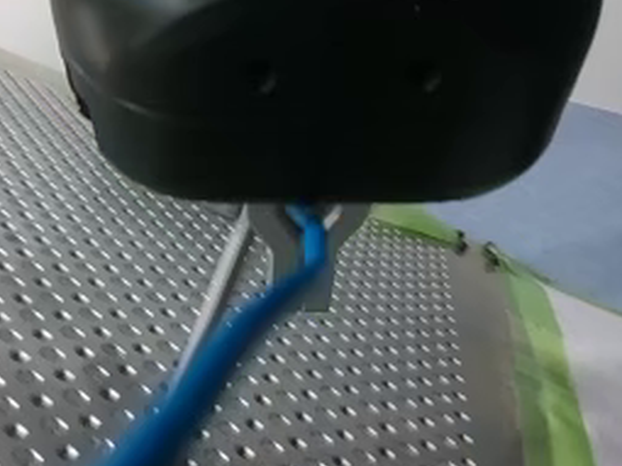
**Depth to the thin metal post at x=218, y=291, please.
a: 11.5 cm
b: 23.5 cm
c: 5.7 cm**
b

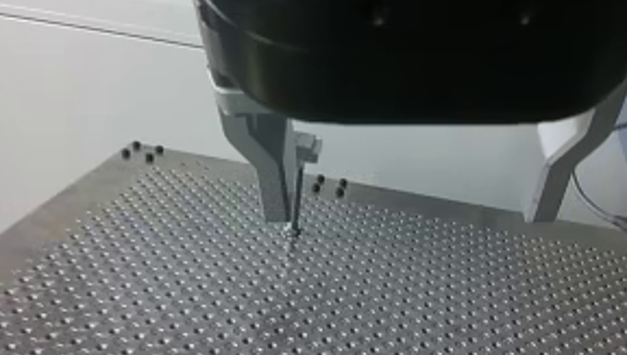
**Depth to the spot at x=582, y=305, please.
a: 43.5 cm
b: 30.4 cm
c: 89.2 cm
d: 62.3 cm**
d

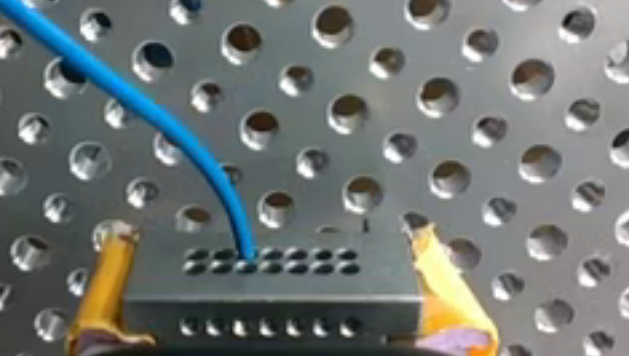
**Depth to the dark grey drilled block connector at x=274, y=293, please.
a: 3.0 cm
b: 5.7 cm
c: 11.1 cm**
c

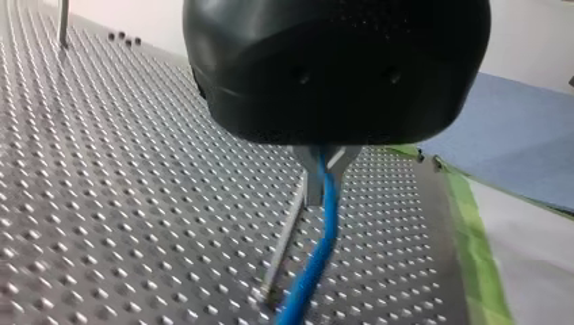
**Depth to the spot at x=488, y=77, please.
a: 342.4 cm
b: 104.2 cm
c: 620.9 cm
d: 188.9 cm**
b

